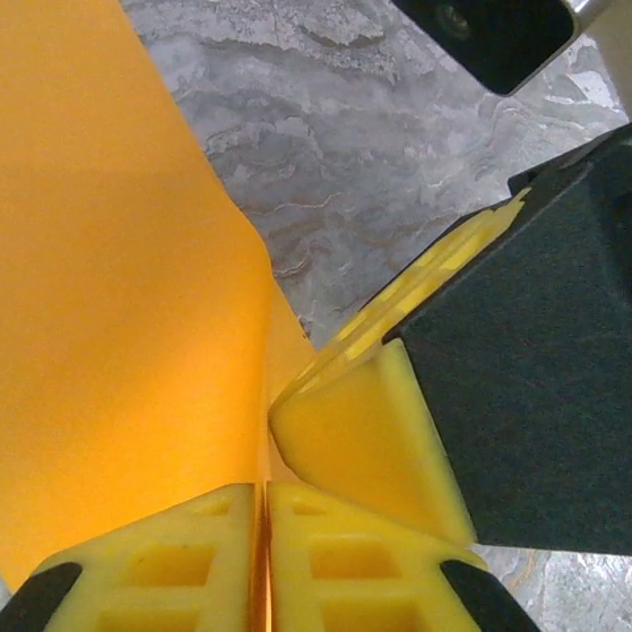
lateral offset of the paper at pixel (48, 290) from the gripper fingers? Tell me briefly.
Just about 2 in left.
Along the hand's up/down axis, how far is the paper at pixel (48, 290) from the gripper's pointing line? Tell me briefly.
A correction of 1 in up.
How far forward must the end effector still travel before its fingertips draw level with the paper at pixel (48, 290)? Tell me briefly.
The paper at pixel (48, 290): 2 in.
